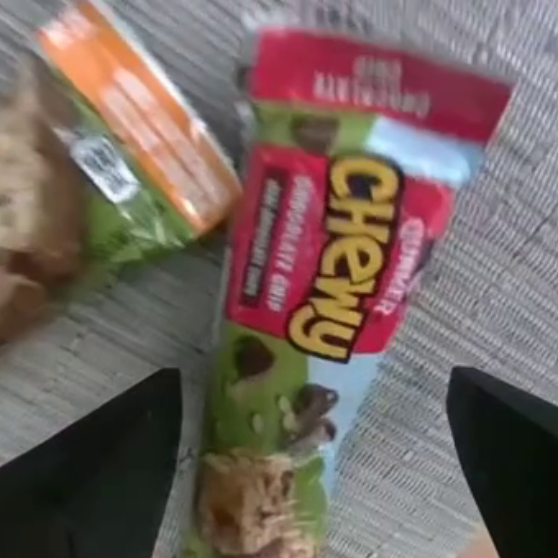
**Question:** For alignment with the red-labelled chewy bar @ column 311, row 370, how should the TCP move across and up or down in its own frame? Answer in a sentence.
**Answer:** Lining up the fingers on the red-labelled chewy bar @ column 311, row 370 means moving them 0.1 in left and 0.5 in up.

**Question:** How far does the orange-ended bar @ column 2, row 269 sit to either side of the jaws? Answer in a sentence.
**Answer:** The TCP must translate sideways to align with the orange-ended bar @ column 2, row 269, by 2.2 in left.

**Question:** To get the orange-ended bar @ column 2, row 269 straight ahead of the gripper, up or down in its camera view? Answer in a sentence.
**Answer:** For the fingers to point right at the orange-ended bar @ column 2, row 269, the wrist-cam view says move up.

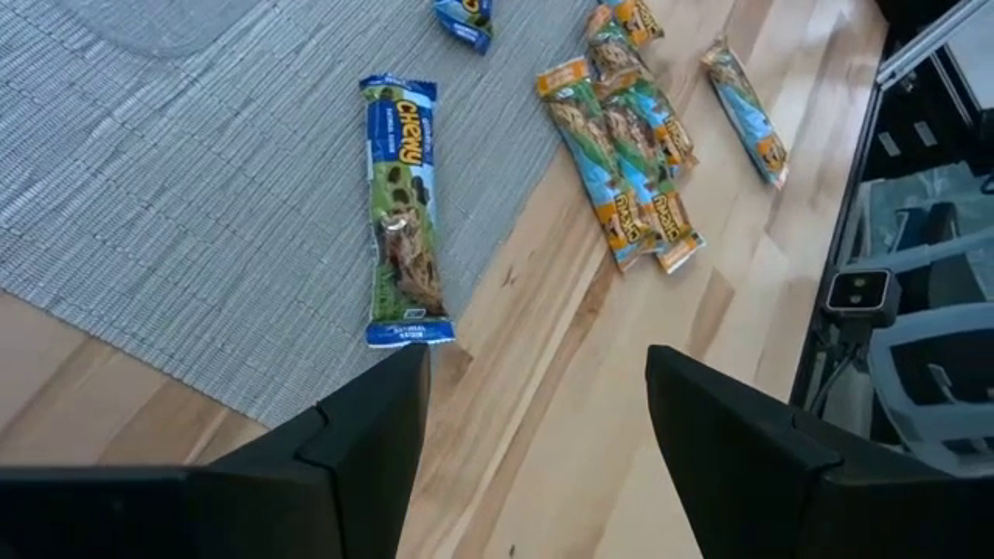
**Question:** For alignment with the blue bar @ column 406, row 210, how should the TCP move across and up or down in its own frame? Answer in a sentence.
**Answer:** Lining up the fingers on the blue bar @ column 406, row 210 means moving them 2.1 in left and 0.3 in up.

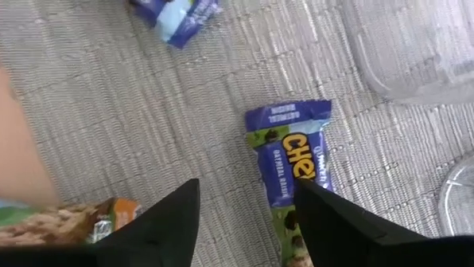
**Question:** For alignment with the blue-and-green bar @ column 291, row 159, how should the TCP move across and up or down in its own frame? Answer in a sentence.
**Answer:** Lining up the fingers on the blue-and-green bar @ column 291, row 159 means moving them 0.9 in right and 0.2 in up.

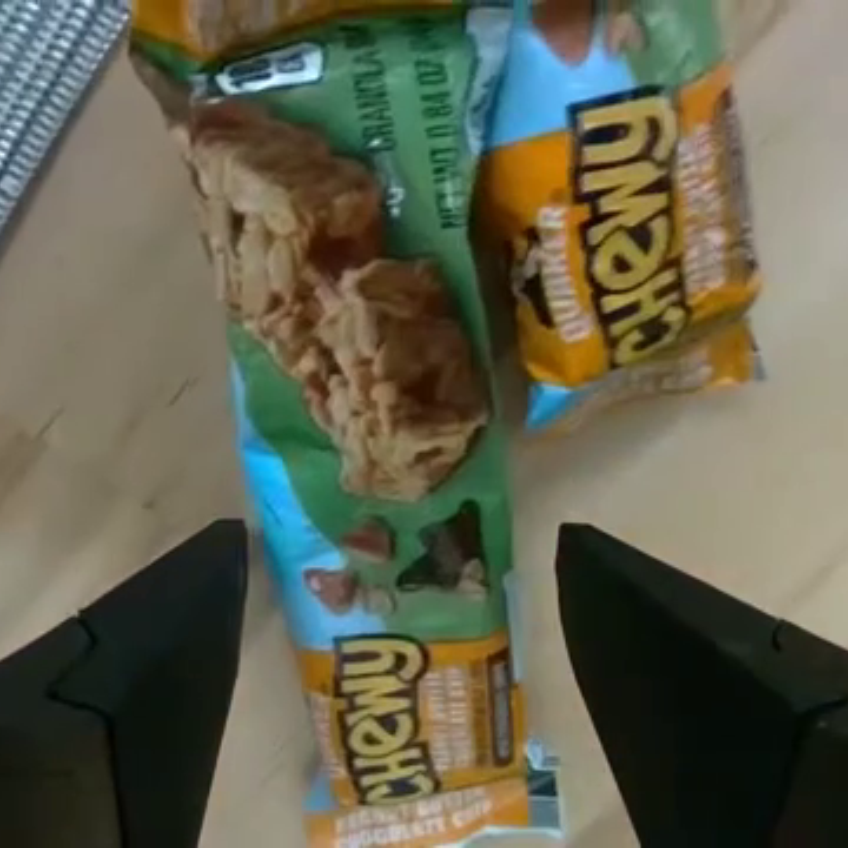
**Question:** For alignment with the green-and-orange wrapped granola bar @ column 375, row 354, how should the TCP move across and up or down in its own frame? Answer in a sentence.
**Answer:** Lining up the fingers on the green-and-orange wrapped granola bar @ column 375, row 354 means moving them 0.3 in left and 1.4 in up.

